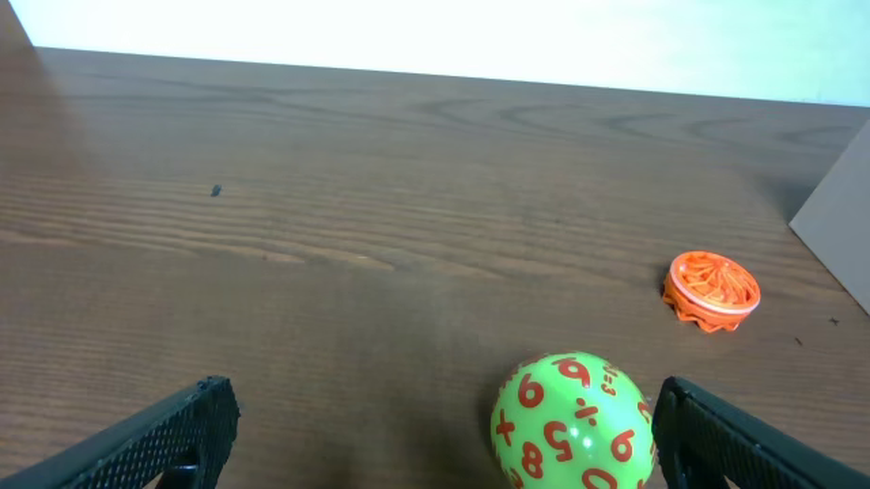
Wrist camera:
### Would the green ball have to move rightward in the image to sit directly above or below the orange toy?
yes

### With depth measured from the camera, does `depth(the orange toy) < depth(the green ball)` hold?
no

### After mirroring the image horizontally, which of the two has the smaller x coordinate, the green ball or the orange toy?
the orange toy

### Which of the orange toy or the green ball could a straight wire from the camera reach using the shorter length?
the green ball

